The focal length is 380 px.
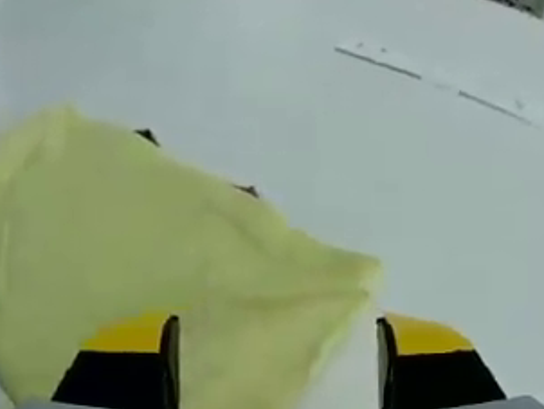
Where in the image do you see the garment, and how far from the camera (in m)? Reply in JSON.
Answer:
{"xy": [107, 251], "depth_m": 0.250}

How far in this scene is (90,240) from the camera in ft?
0.839

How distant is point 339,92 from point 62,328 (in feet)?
1.148

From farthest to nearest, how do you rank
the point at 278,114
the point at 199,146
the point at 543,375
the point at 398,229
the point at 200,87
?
the point at 200,87 → the point at 278,114 → the point at 199,146 → the point at 398,229 → the point at 543,375

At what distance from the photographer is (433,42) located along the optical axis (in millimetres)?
522

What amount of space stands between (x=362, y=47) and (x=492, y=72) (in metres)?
0.196

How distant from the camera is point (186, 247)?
0.255 m

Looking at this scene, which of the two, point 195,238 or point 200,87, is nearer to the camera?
point 195,238

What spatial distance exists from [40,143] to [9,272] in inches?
6.00

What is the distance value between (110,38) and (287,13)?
29.4 centimetres

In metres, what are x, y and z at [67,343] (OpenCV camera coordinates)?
(-0.124, 0.089, 0.200)

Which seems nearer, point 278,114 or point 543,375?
point 543,375

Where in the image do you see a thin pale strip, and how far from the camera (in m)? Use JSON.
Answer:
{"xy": [440, 83], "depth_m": 0.426}

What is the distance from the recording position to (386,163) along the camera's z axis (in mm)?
322

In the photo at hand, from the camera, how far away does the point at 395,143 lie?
0.341 metres

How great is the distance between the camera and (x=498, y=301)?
22.3cm

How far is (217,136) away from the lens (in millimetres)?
346

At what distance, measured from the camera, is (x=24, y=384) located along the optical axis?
0.175m

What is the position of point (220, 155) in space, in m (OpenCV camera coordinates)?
(-0.044, -0.041, 0.326)

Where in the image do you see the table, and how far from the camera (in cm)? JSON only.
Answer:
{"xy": [521, 224], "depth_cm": 26.8}
